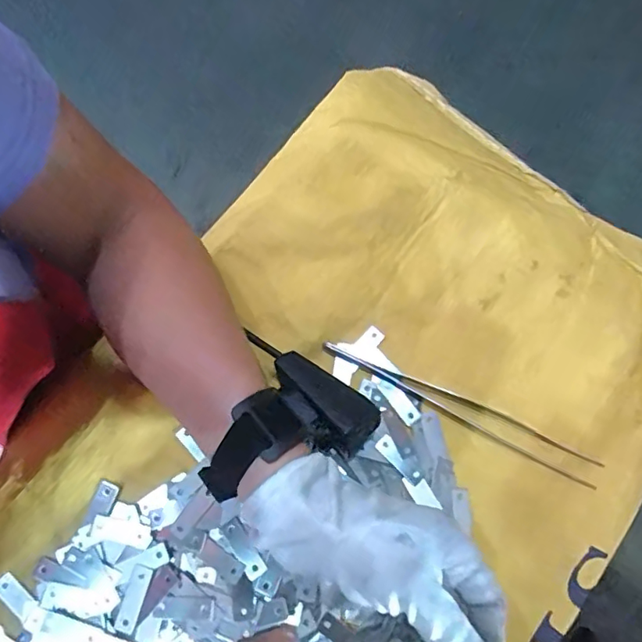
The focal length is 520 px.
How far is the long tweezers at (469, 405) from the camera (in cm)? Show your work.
Edges: (322, 347), (595, 487)
True size across the line of sight: about 20.1 cm
Apparent size = sqrt((595 - 322)^2 + (487 - 347)^2) = 307 px
Depth = focal length * true size / apparent size = 520 * 20.1 / 307 = 34.0 cm
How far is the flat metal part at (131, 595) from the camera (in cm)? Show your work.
Edges: (144, 565), (121, 633)
True size across the line of sight: about 4.2 cm
Apparent size = sqrt((144 - 121)^2 + (633 - 565)^2) = 72 px
Depth = focal length * true size / apparent size = 520 * 4.2 / 72 = 30.3 cm
